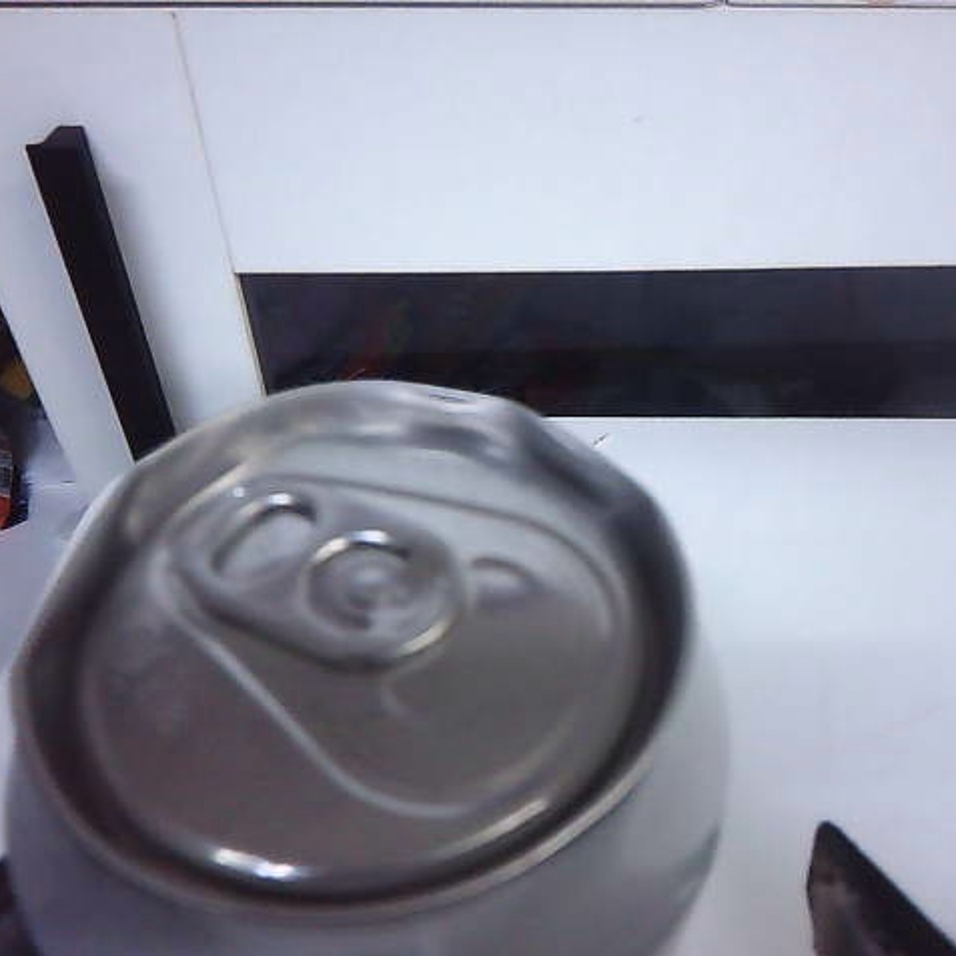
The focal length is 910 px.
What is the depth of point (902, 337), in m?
0.29
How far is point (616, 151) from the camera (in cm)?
24.4
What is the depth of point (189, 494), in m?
0.26
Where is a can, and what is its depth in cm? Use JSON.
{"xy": [367, 664], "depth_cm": 20.9}
